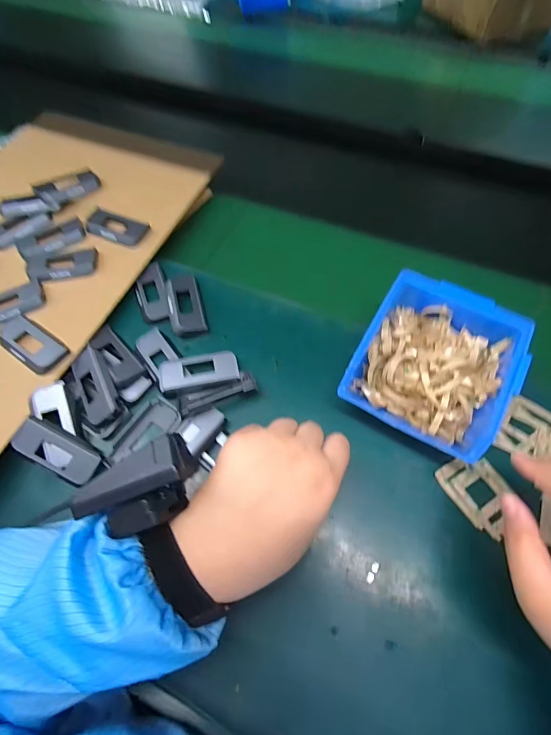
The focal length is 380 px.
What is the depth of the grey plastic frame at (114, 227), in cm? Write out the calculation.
Edge pixels: (87, 219), (144, 237)
Real size ≈ 7.0 cm
Apparent size = √((144 - 87)² + (237 - 219)²) = 60 px
Depth = focal length · real size / apparent size = 380 · 7.0 / 60 = 44.3 cm
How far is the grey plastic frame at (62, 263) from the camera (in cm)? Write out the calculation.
Edge pixels: (26, 270), (98, 261)
Real size ≈ 7.9 cm
Apparent size = √((98 - 26)² + (270 - 261)²) = 73 px
Depth = focal length · real size / apparent size = 380 · 7.9 / 73 = 41.1 cm
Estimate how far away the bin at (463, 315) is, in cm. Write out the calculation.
Edge pixels: (367, 328), (512, 400)
Real size ≈ 14.5 cm
Apparent size = √((512 - 367)² + (400 - 328)²) = 162 px
Depth = focal length · real size / apparent size = 380 · 14.5 / 162 = 34.0 cm
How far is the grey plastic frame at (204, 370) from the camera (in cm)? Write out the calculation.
Edge pixels: (158, 380), (238, 365)
Real size ≈ 7.9 cm
Apparent size = √((238 - 158)² + (380 - 365)²) = 81 px
Depth = focal length · real size / apparent size = 380 · 7.9 / 81 = 37.1 cm
